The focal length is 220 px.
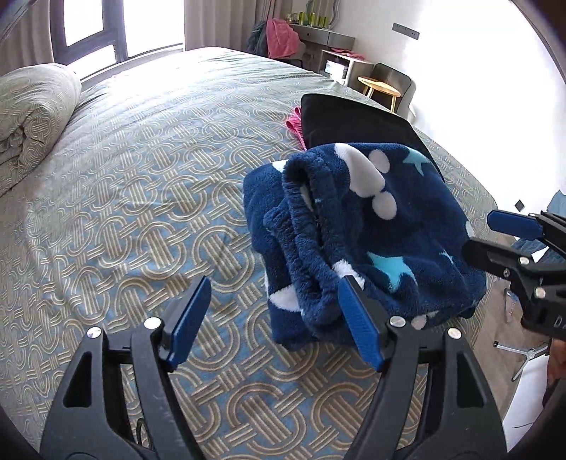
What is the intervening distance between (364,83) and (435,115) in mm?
753

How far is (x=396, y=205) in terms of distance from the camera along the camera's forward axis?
0.195 metres

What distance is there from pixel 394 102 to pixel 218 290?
2.193 meters

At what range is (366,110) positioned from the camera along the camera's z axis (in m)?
0.344

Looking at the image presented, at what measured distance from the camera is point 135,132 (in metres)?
0.365

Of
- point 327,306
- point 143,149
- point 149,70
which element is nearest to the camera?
point 327,306

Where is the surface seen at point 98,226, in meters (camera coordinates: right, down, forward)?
(-0.248, 0.001, 0.235)

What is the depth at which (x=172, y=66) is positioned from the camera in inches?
28.54

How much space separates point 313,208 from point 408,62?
7.307ft

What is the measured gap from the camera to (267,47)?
1465 millimetres

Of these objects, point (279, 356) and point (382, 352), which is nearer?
point (382, 352)

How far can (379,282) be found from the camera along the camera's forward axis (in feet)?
0.457

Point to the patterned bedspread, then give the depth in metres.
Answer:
[142,198], 0.266 metres

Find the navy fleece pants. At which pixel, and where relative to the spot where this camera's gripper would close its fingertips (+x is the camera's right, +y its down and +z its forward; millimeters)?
(357, 234), offset (72, -28, 48)

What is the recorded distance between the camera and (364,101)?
56.3 centimetres

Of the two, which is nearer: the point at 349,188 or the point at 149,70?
the point at 349,188

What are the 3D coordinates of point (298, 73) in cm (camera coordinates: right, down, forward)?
(9.0, -56.0, 65.7)

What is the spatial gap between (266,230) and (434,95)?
2197mm

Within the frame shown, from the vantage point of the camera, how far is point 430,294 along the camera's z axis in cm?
14.3
